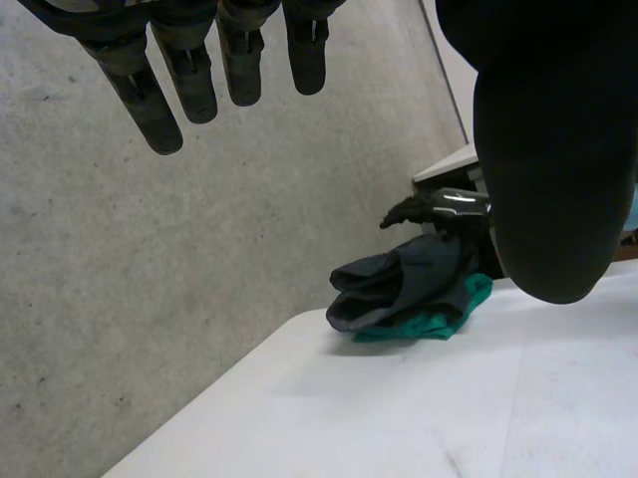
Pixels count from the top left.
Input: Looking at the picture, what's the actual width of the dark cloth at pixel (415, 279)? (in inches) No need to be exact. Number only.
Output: 4
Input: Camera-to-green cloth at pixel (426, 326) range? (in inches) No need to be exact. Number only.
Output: 22
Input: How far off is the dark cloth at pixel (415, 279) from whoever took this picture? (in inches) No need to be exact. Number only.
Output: 21
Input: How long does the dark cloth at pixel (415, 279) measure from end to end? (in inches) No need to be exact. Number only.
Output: 8
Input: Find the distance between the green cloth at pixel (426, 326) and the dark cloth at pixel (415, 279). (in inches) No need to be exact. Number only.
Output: 3
